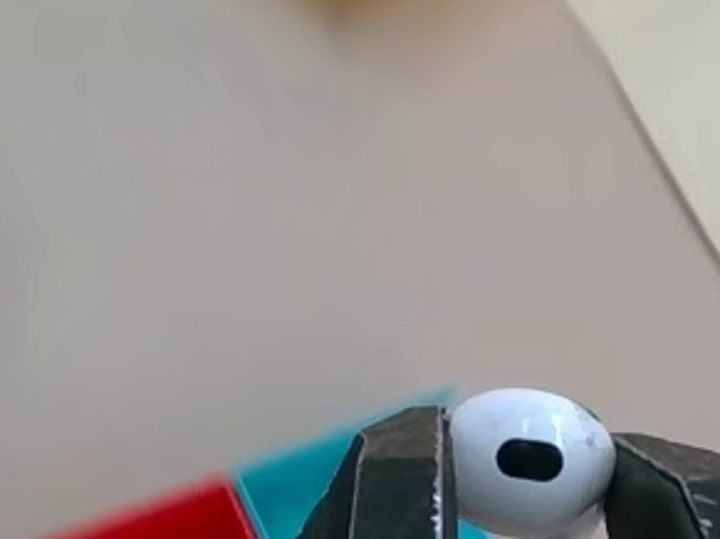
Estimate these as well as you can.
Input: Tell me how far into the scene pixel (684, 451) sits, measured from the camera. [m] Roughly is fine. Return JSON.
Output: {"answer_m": 0.09}
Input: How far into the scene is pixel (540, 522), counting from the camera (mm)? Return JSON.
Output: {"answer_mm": 97}
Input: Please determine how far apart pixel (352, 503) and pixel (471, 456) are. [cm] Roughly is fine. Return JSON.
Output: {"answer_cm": 3}
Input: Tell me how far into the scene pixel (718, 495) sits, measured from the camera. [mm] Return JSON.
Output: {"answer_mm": 75}
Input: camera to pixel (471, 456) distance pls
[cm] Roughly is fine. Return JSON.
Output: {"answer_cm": 10}
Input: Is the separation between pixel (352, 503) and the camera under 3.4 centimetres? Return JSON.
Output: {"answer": false}
